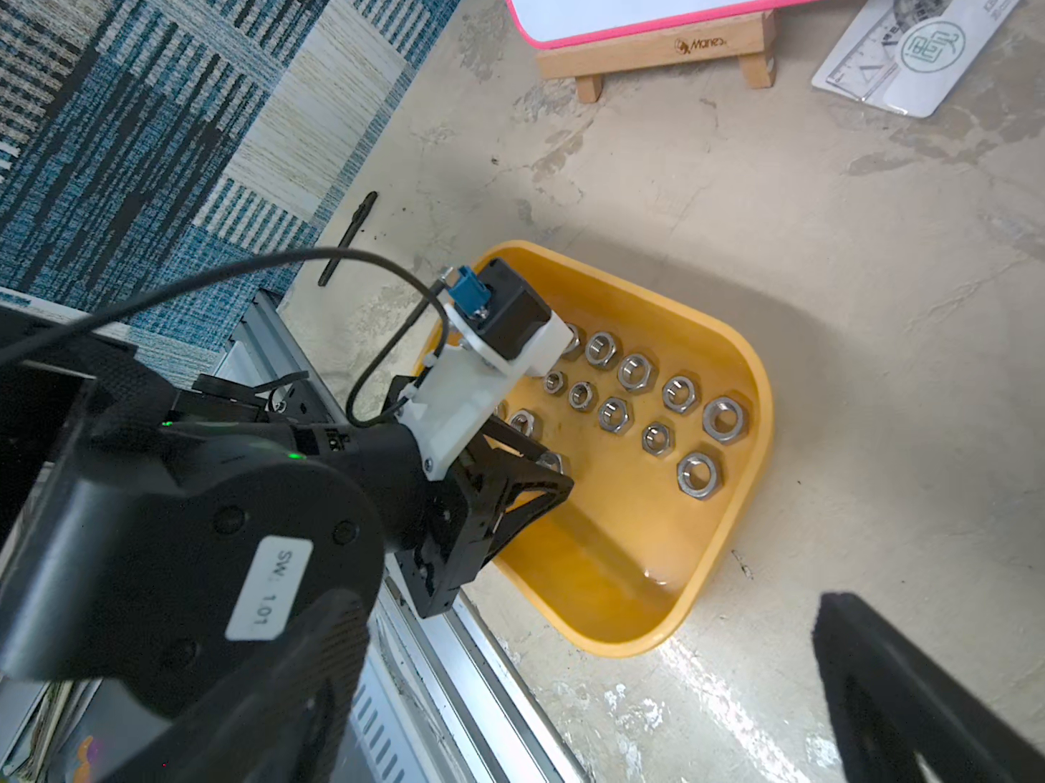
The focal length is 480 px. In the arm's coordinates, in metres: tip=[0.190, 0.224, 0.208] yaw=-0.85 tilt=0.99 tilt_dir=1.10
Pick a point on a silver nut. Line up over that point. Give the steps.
Silver nut: pixel (695, 468)
Spot straight below the gripper: (776, 604)
Error right in the image ≈ -0.038 m
Error up in the image ≈ 0.069 m
Image right, in the arm's axes = (cos(yaw), sin(yaw)) = (cos(-0.85), sin(-0.85)) = (0.660, -0.751)
Image up, in the arm's axes = (-sin(yaw), cos(yaw)) = (0.751, 0.660)
Move = error right × image right + error up × image up = -0.038 × (0.660, -0.751) + 0.069 × (0.751, 0.660) = (0.027, 0.074) m
New position = tip + move = (0.190, 0.224) + (0.027, 0.074) = (0.217, 0.298) m
Distance to move = √(0.027² + 0.074²) = 0.079 m
Lined up to begin with (within 0.02 m)? 0.079 ≥ 0.02, so no
